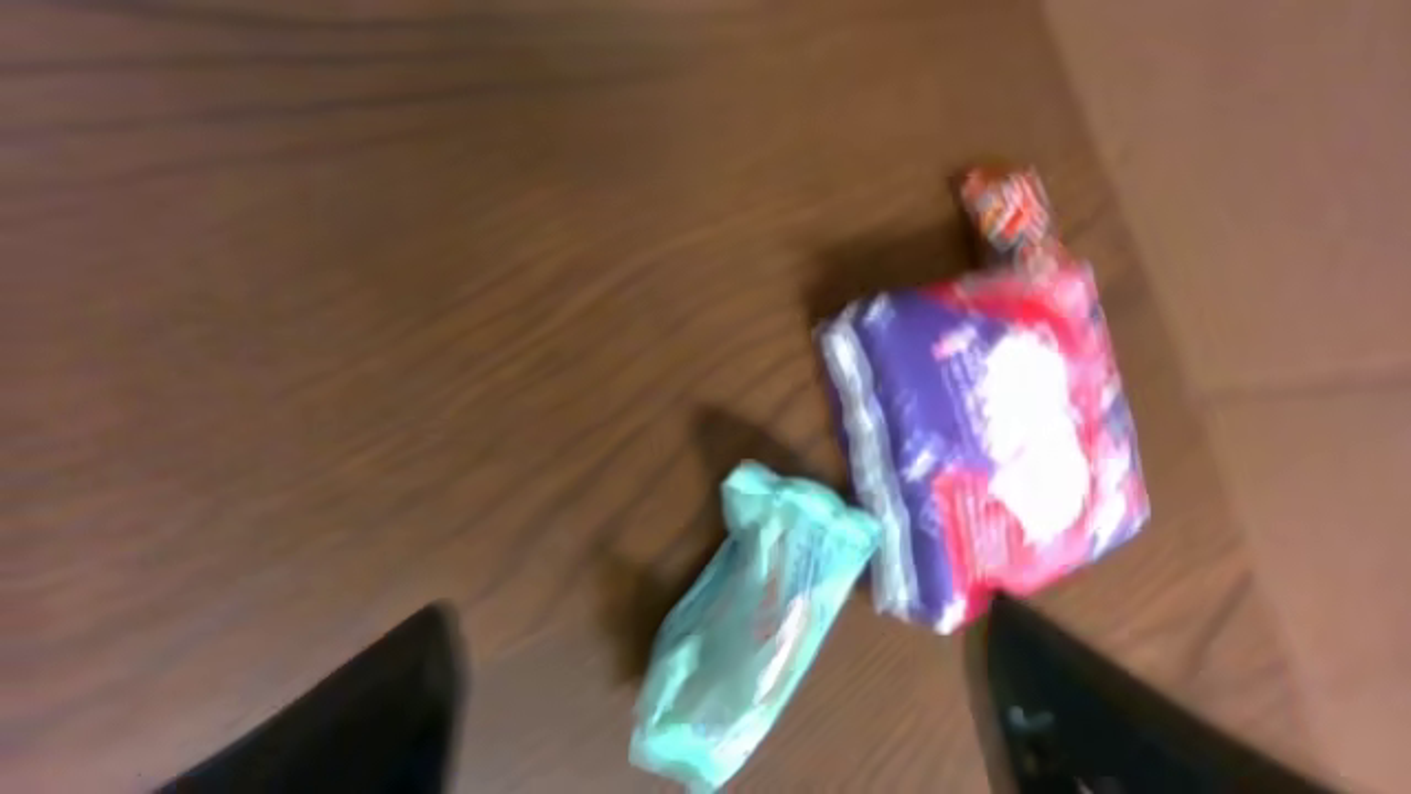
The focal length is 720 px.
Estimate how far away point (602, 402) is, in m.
0.28
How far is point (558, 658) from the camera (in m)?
0.26
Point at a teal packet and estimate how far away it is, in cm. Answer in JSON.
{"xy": [741, 631], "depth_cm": 25.8}
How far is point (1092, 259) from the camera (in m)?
0.41
